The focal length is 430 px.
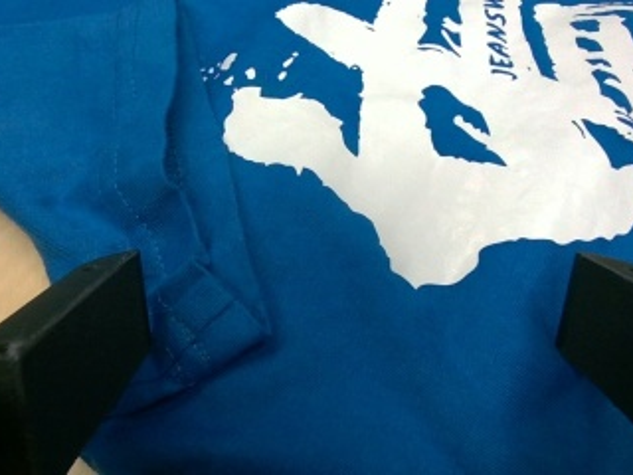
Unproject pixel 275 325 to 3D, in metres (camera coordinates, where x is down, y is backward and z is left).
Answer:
(0.017, -0.085, 0.008)

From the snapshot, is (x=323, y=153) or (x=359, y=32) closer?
(x=323, y=153)

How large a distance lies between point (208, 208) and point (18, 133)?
56mm

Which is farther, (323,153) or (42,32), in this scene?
(42,32)

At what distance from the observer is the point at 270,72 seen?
0.12m

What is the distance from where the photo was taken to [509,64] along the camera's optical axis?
0.12 meters

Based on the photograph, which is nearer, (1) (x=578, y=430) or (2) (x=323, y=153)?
(1) (x=578, y=430)

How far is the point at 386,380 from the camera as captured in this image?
0.08 meters

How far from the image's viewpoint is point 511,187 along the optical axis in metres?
0.10

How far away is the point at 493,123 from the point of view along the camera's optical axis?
0.11 metres

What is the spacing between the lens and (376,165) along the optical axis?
0.336ft

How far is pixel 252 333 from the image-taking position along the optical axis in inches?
3.26

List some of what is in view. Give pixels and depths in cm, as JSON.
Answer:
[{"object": "blue T-shirt", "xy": [321, 297], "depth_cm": 8.8}]

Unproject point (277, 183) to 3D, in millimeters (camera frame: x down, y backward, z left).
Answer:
(-13, -99, 9)

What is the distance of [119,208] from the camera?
0.09m

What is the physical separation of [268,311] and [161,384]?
0.02 meters

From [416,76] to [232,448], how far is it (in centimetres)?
10.4

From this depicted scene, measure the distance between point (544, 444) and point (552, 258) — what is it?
37 millimetres
